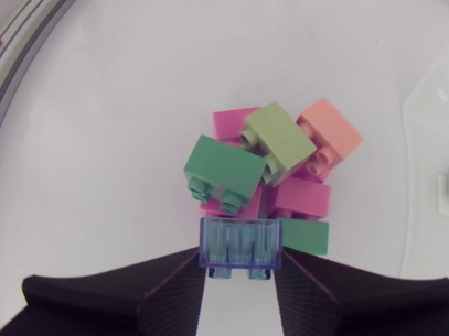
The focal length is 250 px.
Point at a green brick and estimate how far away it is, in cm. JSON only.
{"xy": [223, 169], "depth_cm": 10.6}
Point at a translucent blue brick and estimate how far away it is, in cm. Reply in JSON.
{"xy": [239, 241], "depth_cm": 9.1}
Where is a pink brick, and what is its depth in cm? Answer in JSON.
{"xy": [299, 202], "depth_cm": 13.8}
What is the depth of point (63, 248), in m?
0.144
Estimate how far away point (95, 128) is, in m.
0.171
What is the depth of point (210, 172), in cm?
10.5
